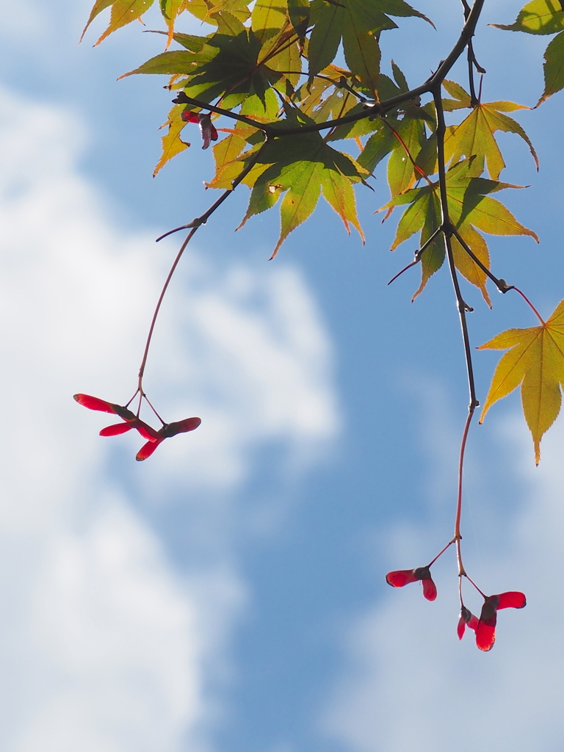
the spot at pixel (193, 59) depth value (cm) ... 44.4
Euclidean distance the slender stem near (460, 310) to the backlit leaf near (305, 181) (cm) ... 10.0
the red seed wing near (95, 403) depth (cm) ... 42.3
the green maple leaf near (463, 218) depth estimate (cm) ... 47.6
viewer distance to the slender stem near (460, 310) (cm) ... 42.1
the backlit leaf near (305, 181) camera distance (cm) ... 47.7
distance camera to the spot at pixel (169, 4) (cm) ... 45.6
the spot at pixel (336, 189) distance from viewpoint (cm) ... 48.3
